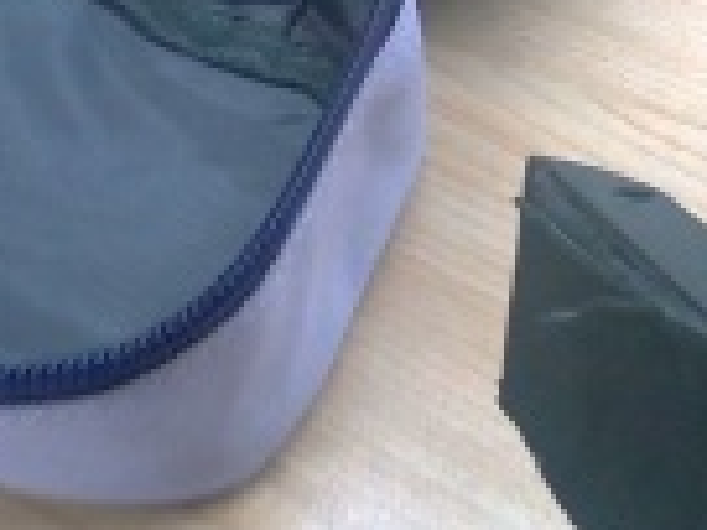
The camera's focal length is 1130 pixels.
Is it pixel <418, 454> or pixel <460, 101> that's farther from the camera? pixel <460, 101>
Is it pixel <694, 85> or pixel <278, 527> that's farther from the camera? pixel <694, 85>
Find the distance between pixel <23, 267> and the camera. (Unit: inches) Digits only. 6.8
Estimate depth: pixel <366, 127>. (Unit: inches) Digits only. 6.3
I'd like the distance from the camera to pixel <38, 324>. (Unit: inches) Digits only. 6.5
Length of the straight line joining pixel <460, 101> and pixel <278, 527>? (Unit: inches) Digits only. 3.4
